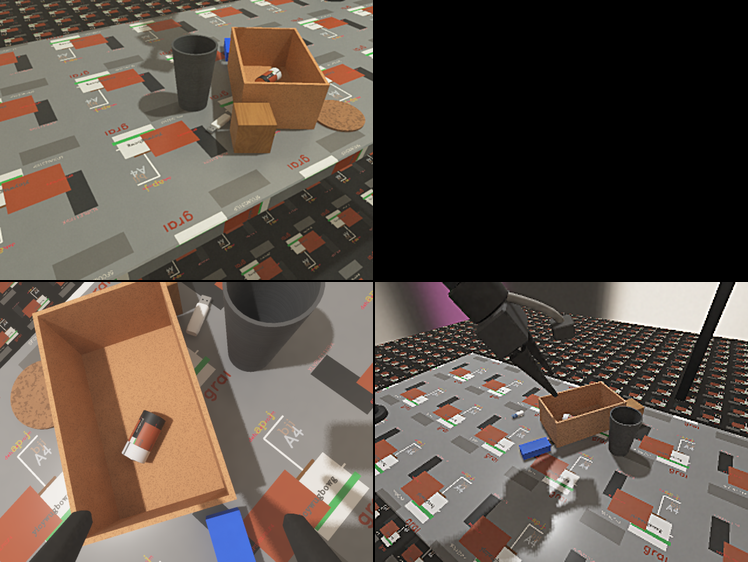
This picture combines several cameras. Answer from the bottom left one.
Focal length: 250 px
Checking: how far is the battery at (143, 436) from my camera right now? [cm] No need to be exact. 25 centimetres.
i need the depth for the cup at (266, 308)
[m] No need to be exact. 0.25 metres.
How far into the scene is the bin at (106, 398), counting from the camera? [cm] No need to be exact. 29 centimetres.
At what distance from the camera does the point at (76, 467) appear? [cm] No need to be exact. 21 centimetres.
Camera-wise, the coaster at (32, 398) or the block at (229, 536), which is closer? The block.
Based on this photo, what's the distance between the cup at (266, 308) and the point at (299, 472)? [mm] 167 millimetres.
